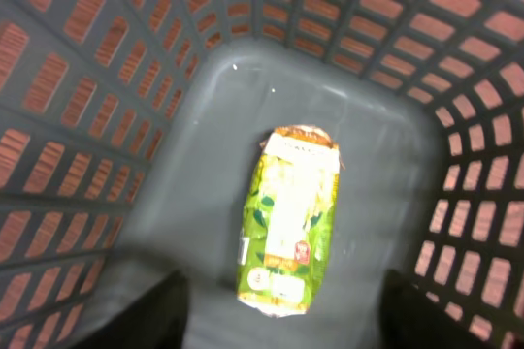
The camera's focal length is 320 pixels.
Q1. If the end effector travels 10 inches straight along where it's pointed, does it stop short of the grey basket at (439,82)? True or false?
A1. False.

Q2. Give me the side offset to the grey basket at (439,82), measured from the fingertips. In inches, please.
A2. My estimate is 4.8 inches right.

